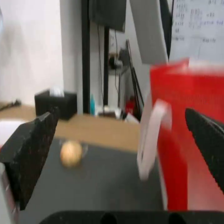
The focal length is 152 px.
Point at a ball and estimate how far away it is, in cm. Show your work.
Position in the image: (70, 153)
Endpoints: (60, 153), (82, 153)
Apparent span = 82 - 60 = 22 px
True span ≈ 7.6 cm
Depth = focal length · true span / apparent span = 152 · 7.6 / 22 = 52.5 cm
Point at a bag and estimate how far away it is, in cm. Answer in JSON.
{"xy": [216, 96], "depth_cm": 16.1}
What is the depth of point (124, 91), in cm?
250.4
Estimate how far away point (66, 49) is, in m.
0.906
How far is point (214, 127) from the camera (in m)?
0.092
